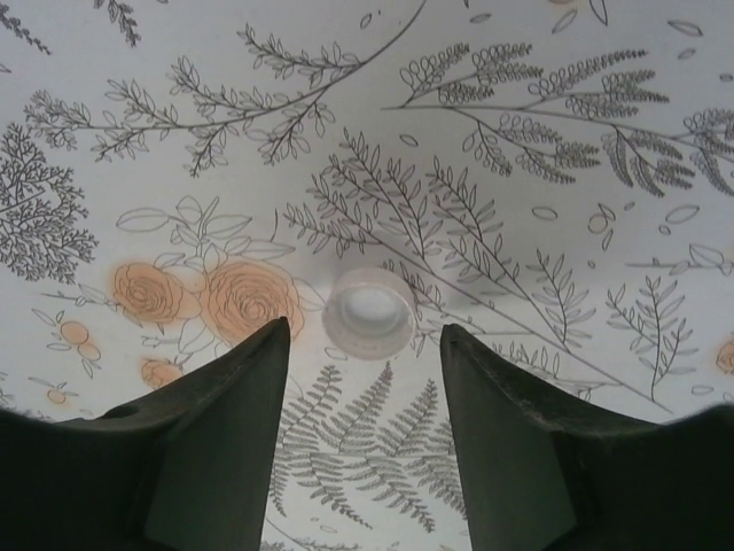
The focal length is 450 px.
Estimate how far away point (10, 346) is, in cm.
19.2
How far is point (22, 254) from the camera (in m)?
0.170
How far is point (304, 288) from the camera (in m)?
0.162
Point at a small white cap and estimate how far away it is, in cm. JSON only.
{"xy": [368, 318], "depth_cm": 15.8}
